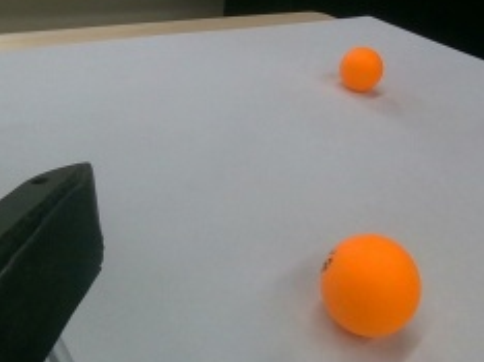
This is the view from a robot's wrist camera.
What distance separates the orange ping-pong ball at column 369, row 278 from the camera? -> 16.7 cm.
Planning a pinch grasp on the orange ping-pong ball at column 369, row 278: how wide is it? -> 3.8 cm.
